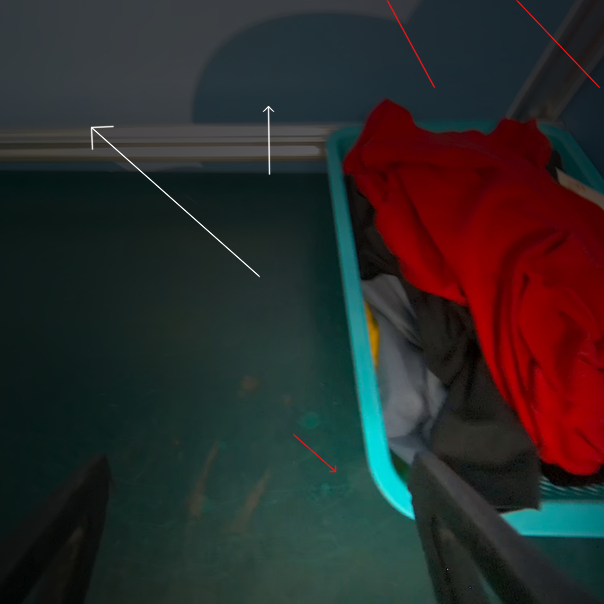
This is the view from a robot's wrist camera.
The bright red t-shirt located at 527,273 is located 246 millimetres from the end effector's fingertips.
